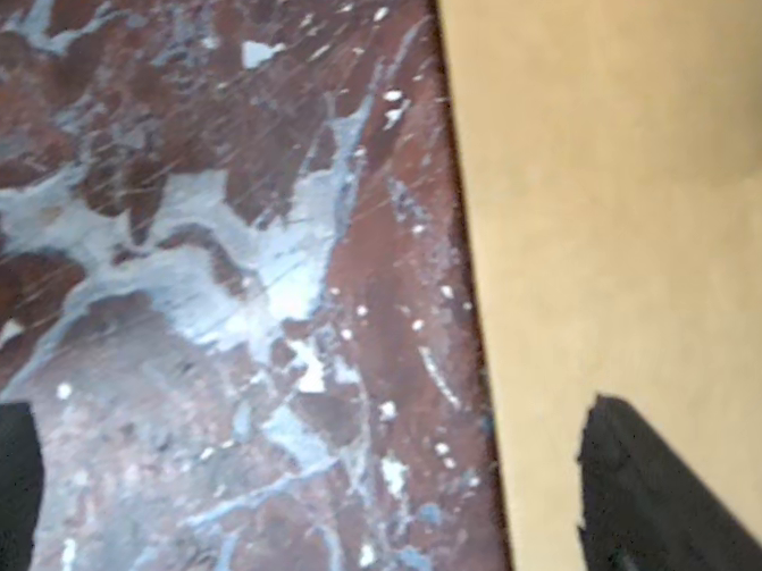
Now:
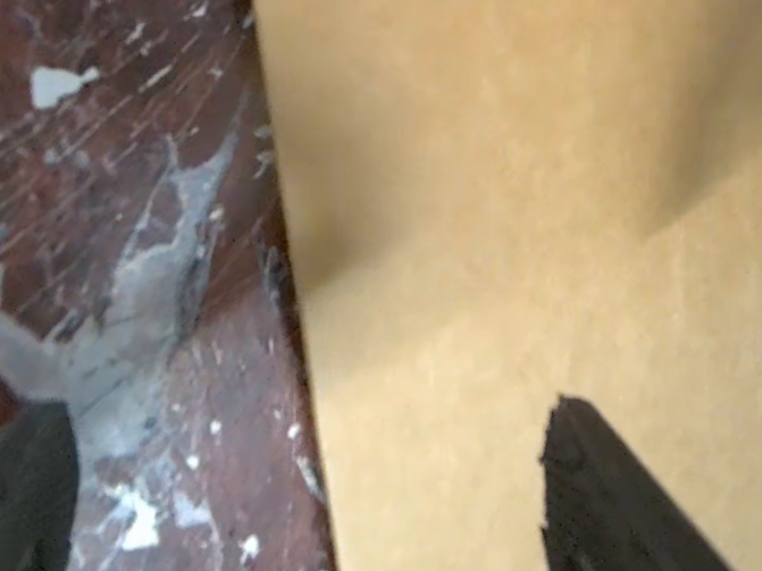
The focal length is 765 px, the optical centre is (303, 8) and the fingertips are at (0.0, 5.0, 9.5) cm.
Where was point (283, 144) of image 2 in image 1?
[455, 89]
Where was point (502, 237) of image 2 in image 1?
[611, 175]
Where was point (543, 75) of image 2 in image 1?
[639, 55]
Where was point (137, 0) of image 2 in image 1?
out of view
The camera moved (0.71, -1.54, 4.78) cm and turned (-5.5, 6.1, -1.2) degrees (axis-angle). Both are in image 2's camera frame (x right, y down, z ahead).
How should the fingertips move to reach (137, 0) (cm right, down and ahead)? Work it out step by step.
In image 1: out of view, so can't triangulate
Depth by eye ≈ 10.2 cm
Right of the camera = (x - centre x) * depth / focal length = (137 - 303) * 10.2 / 765 = -2.2 cm
Down from the camera = (y - centre y) * depth / focal length = (0 - 8) * 10.2 / 765 = -0.1 cm
From the fingertips = (right, down, depth) - fingertips = (-2.2, -0.1, 10.2) - (0.0, 5.0, 9.5) = (-2.2, -5.1, 0.7) cm
Would closing now pinch that exact spot? no
